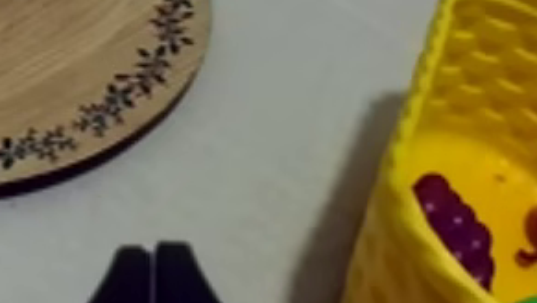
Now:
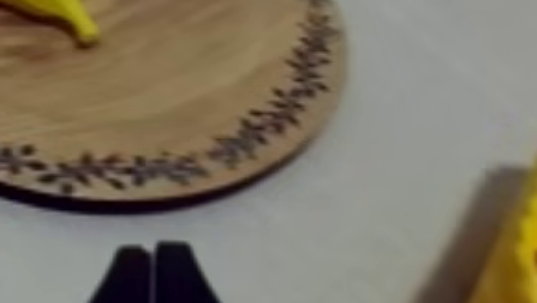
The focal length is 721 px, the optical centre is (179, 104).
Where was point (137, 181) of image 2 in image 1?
[7, 163]
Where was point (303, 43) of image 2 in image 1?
[165, 0]
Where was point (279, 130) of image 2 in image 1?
[146, 90]
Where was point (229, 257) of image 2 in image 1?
[110, 225]
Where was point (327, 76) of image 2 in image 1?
[191, 29]
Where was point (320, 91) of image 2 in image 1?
[185, 45]
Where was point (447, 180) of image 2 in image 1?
[329, 115]
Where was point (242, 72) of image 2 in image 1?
[104, 38]
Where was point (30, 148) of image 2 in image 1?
out of view
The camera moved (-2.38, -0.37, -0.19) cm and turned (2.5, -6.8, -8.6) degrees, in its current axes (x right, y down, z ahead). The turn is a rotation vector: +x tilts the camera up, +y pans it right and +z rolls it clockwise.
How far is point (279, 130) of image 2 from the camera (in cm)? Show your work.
Match in image 1: (146, 90)
Lens distortion: small
With the camera's turn undone = (146, 90) rotated by (-2.5, 6.8, 8.6) degrees = (231, 123)
Shift in x = 231 - 279 = -48 px
Pixels from centre = 231 - 179 = 52 px
Depth = (focal length * move right - pixels from centre * move ahead) / shift = (721 * (-2.38) - 52 * (-0.19)) / (-48) = (-1715.98 - (-9.88)) / (-48) = -1706.1 / (-48) = 35.5 cm
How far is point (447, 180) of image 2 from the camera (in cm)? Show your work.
Match in image 1: (329, 115)
Lens distortion: too large to triangulate
Depth ~ 37.7 cm
